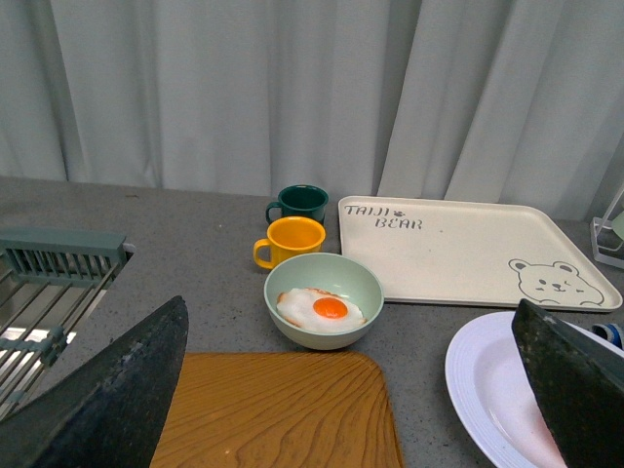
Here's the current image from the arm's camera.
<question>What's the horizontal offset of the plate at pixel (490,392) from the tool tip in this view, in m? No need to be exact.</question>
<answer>Estimate: 0.17 m to the right.</answer>
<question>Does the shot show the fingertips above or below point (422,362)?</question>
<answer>In the shot, the fingertips are above point (422,362).</answer>
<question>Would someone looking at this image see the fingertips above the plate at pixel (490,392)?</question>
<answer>Yes.</answer>
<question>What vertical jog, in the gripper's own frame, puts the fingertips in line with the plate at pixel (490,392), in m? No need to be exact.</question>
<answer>It's 0.26 m down.</answer>
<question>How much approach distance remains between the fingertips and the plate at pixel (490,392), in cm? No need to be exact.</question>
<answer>About 18 cm along the axis.</answer>
